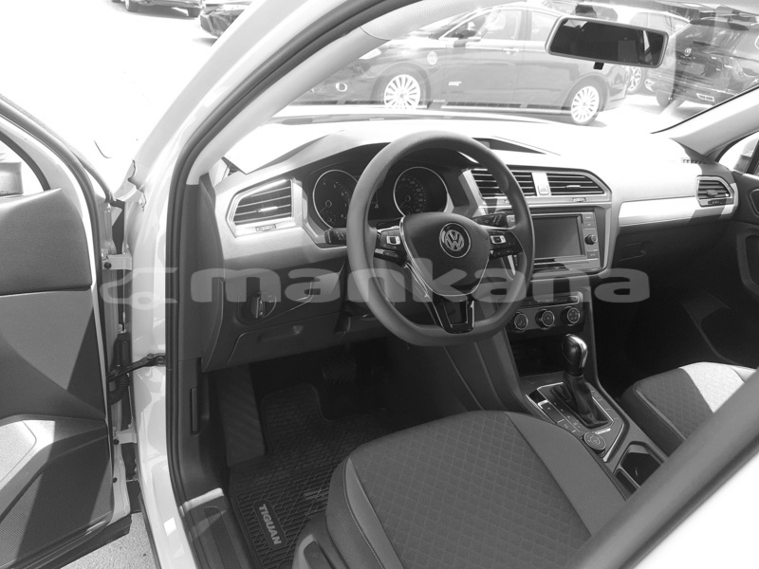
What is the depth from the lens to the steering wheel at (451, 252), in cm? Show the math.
Opposite edges: (440, 131), (440, 347)
Real span parallel to the image plane ≈ 38.1 cm
Span in the image = 347 - 131 = 216 px
Focal length ≈ 570 px
Distance = focal length × real span / span in the image = 570 × 38.1 / 216 = 100.5 cm
